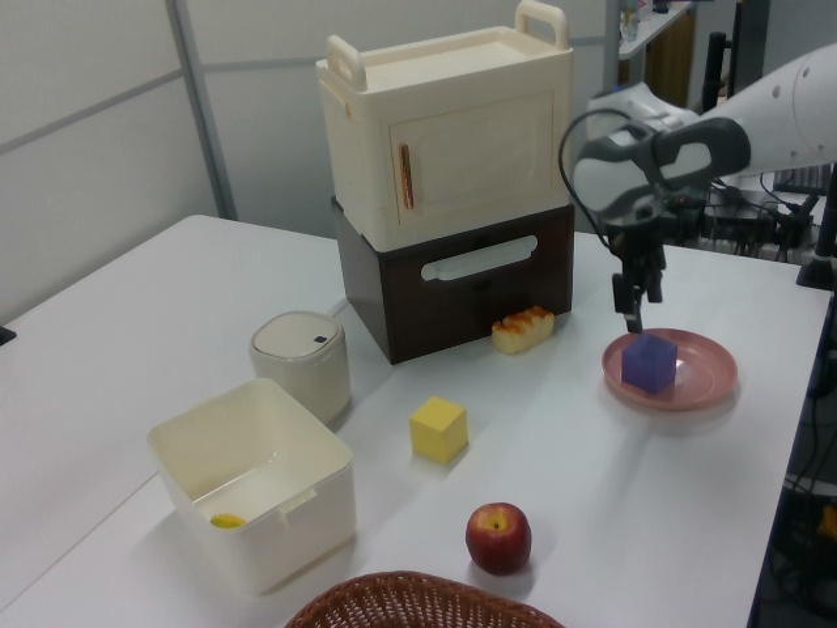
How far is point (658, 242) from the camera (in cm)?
111.6
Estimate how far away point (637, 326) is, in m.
1.149
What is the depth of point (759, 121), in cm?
77.6
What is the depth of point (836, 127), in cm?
71.1
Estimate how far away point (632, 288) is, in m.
1.108
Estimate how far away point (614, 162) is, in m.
0.923
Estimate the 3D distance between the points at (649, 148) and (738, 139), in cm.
10.7
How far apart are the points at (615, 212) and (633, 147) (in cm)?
9.6
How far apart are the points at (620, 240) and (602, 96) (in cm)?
20.3
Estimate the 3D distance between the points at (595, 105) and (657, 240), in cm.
21.1
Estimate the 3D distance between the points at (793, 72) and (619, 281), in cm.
40.8
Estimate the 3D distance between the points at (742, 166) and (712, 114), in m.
0.062
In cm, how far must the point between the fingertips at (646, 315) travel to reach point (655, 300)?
4.3
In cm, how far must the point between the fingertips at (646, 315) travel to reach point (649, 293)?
4.6
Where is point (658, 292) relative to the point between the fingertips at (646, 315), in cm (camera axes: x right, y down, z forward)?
2.3, -3.6, 1.9
